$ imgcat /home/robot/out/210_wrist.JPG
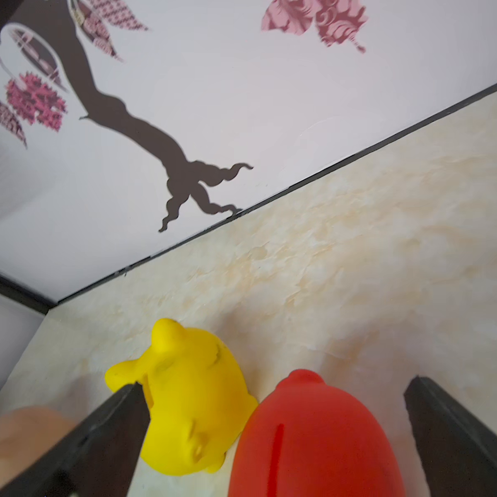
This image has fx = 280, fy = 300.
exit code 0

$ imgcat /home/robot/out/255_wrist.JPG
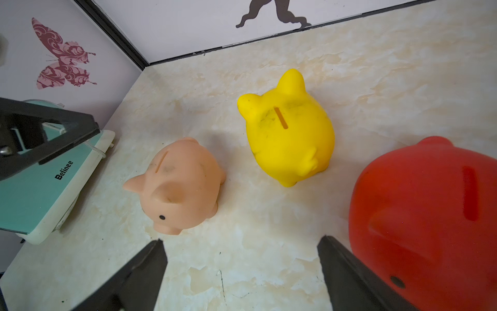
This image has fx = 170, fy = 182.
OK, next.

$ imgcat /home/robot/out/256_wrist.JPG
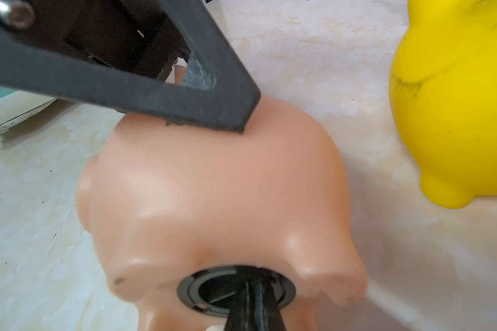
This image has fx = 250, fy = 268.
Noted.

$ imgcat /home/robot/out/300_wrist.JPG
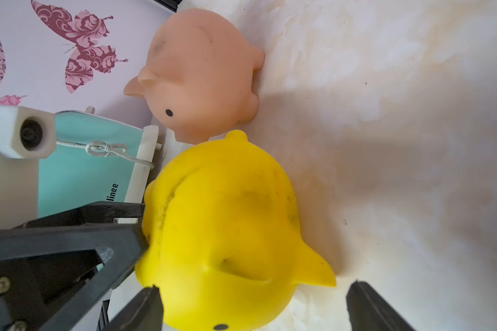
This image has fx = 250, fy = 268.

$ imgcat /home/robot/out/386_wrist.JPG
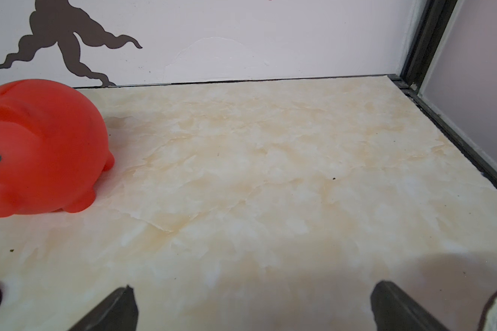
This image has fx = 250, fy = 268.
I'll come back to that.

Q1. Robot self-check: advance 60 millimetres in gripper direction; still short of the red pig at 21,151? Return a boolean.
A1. True

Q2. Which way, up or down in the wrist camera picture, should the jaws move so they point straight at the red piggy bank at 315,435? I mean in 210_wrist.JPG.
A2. Down.

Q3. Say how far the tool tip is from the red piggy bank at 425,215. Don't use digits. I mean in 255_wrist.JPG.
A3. One hundred eleven millimetres.

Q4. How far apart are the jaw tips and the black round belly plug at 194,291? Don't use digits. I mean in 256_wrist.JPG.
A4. Twenty-four millimetres.

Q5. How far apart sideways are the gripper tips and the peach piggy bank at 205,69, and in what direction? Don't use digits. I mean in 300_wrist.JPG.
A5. Left forty-five millimetres.

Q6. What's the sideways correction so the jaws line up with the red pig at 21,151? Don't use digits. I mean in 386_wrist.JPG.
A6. Left one hundred seventy-seven millimetres.

